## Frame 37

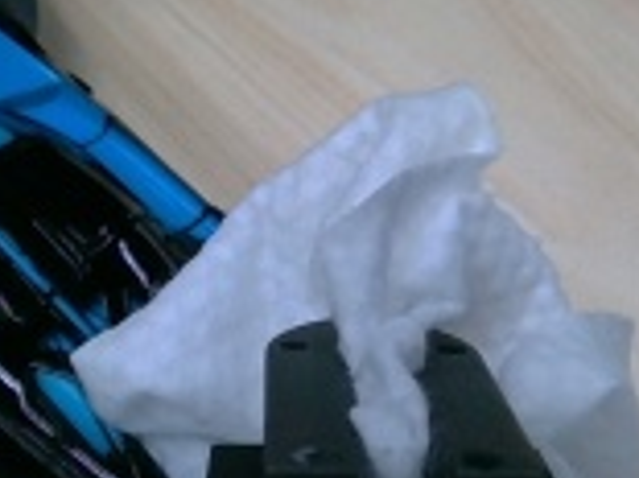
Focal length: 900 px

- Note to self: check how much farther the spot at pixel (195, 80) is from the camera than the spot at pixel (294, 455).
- 118 millimetres
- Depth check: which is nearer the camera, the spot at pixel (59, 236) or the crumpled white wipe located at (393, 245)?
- the crumpled white wipe located at (393, 245)
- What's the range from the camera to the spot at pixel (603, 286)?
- 162 millimetres
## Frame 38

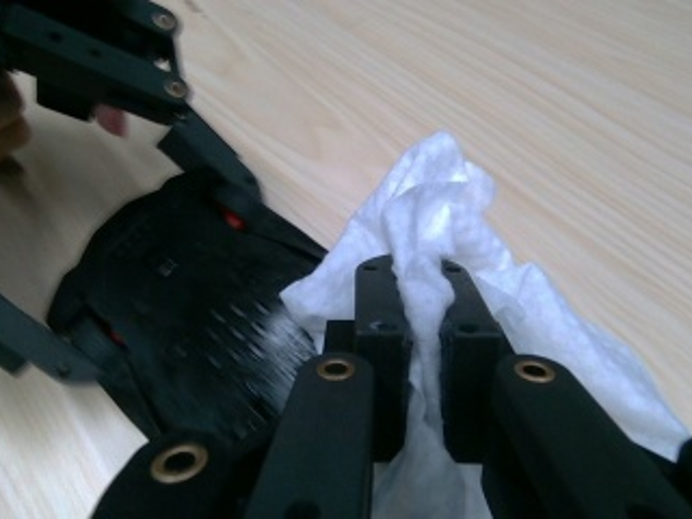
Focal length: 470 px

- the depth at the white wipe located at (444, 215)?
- 88 millimetres
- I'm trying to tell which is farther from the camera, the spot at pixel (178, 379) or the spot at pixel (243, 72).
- the spot at pixel (243, 72)
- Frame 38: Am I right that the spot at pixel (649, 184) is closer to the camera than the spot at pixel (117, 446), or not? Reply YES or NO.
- NO
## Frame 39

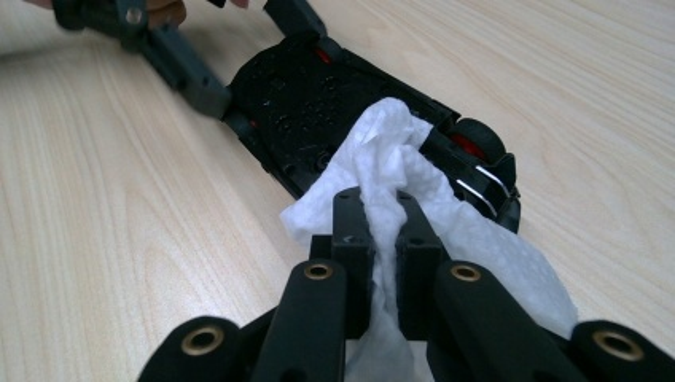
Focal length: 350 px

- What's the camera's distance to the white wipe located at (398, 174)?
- 88 millimetres
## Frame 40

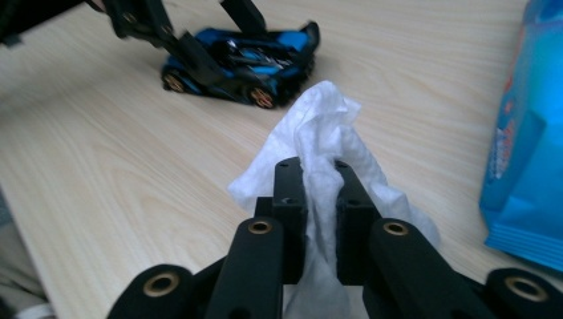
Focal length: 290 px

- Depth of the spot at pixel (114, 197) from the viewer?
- 194 millimetres
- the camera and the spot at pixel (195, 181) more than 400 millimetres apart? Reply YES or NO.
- NO
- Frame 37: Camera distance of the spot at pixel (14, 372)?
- 121 millimetres
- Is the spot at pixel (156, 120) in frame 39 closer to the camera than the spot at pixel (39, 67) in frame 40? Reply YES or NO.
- YES
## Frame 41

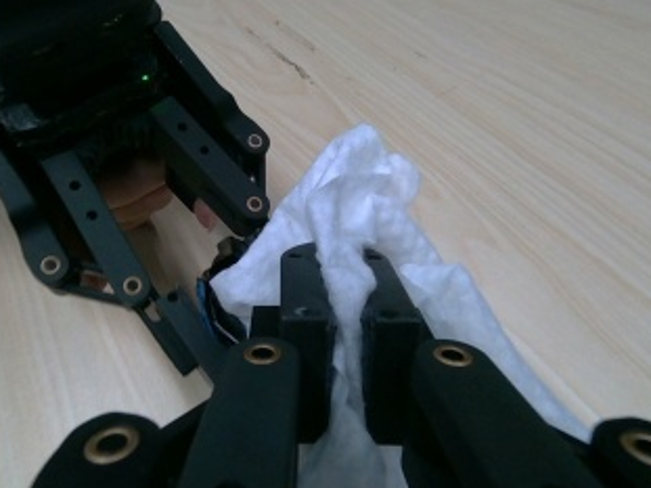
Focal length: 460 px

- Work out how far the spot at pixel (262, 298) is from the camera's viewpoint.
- 90 millimetres
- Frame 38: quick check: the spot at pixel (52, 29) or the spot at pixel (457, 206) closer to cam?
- the spot at pixel (457, 206)
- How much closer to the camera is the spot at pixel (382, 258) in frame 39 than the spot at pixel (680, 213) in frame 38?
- 116 millimetres
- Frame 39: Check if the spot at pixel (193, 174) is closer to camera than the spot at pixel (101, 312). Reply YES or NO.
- NO
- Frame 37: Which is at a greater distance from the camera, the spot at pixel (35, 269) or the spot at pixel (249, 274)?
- the spot at pixel (35, 269)
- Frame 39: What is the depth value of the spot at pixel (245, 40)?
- 246 millimetres
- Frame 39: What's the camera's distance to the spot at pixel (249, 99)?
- 161 millimetres
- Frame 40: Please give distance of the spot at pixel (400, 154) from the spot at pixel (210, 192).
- 118 millimetres
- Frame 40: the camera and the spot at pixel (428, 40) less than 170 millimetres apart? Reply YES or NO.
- NO
